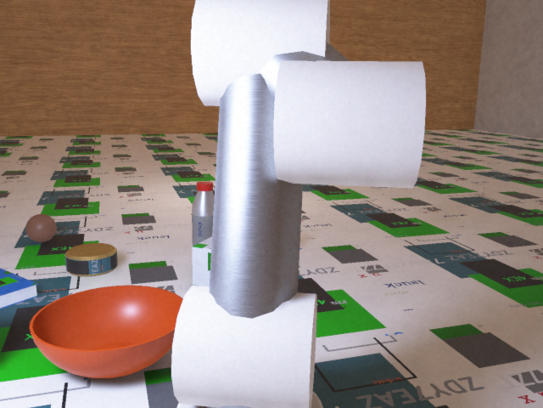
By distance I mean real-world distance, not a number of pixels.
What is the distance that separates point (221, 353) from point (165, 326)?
259 mm

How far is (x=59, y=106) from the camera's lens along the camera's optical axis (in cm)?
305.4

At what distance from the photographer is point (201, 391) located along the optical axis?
422 mm

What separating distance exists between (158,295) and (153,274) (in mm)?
217

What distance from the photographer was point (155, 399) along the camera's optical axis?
54.1cm

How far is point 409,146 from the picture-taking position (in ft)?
1.263

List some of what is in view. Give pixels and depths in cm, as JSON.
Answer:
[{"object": "bowl", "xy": [107, 330], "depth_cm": 66.3}]

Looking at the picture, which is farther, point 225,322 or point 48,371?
point 48,371

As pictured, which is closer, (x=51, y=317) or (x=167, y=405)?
(x=167, y=405)

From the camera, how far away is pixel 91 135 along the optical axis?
311.2 cm

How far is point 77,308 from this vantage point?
2.154 ft

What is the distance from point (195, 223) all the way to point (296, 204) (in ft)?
1.741

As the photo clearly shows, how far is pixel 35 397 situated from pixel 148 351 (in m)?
0.125

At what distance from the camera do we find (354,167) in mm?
402

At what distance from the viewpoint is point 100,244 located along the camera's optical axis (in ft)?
3.063

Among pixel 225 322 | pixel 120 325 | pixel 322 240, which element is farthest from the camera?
pixel 322 240

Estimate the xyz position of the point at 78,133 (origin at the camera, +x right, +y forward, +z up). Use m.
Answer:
(-1.152, 3.118, 0.418)

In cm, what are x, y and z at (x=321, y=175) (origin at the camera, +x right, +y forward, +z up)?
(3.9, 41.4, 2.3)
